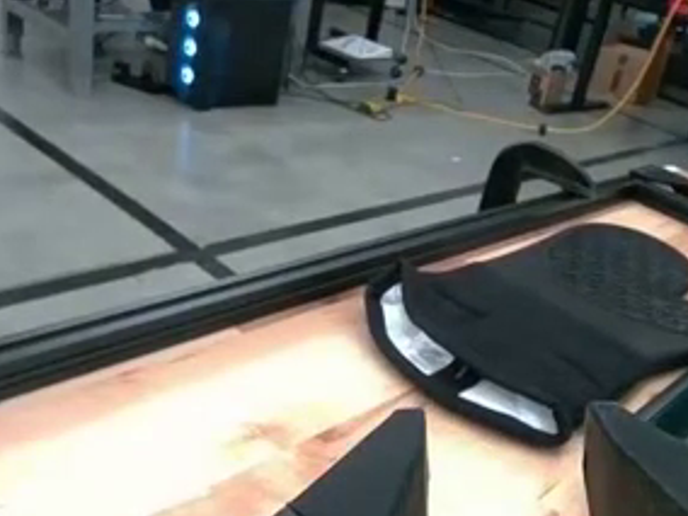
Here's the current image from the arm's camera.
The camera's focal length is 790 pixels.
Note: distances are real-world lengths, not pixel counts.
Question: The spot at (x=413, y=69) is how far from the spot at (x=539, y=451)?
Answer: roughly 4.79 m

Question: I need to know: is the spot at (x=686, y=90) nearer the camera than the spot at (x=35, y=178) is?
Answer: no

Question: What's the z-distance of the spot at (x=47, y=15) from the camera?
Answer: roughly 3.59 m

